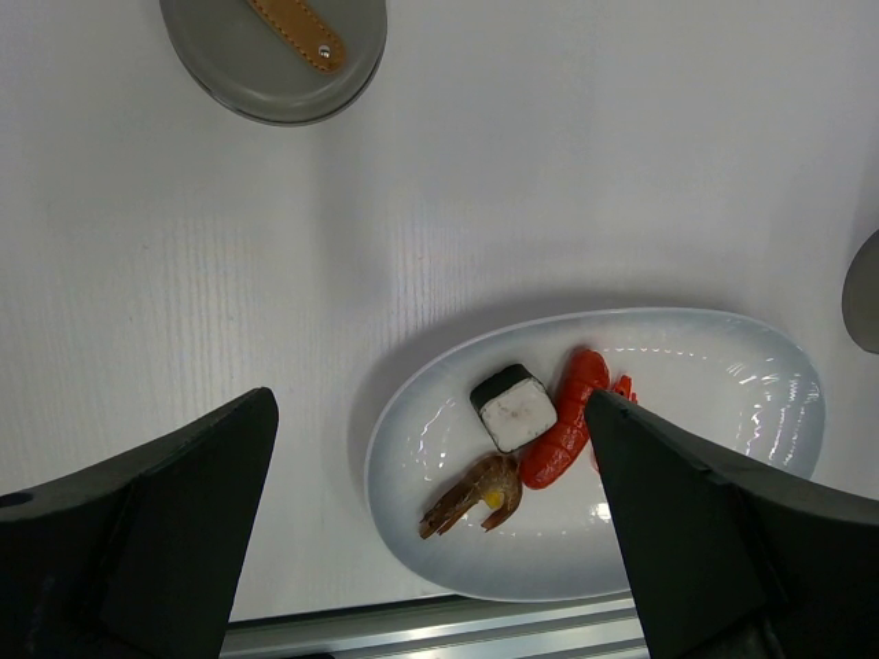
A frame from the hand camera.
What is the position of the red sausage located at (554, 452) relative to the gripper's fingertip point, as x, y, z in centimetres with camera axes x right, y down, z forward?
(7.1, 5.3, 18.0)
